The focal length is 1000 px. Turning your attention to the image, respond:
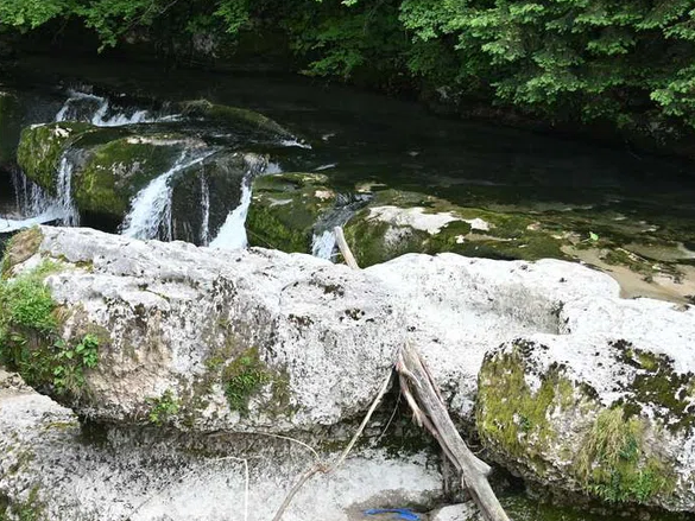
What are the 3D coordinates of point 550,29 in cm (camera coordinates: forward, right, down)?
(1285, 248, -285)

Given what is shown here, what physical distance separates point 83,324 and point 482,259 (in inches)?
141

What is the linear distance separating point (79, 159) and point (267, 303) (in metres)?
8.20

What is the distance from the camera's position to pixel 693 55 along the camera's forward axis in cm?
1261

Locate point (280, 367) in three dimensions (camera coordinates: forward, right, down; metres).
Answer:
(6.31, -0.43, 0.68)

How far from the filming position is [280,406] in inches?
251

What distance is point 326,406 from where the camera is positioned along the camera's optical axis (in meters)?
6.50

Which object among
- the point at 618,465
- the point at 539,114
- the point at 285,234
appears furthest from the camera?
the point at 539,114

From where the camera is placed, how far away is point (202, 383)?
6200 mm

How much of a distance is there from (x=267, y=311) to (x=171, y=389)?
776 mm

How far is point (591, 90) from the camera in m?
12.8

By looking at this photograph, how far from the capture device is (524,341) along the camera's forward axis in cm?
622

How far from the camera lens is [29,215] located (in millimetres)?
15268

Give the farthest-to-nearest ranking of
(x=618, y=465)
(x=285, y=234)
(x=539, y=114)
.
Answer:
(x=539, y=114) > (x=285, y=234) > (x=618, y=465)

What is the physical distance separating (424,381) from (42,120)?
36.5ft

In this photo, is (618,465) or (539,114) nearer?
(618,465)

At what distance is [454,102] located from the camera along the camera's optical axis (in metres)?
15.7

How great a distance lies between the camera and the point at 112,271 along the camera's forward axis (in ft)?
21.1

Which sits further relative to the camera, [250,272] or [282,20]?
[282,20]

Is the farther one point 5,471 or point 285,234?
point 285,234

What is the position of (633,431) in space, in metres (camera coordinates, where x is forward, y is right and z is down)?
(5.79, 1.61, 0.97)

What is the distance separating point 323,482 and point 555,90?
772 cm

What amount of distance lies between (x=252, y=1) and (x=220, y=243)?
6.23 m
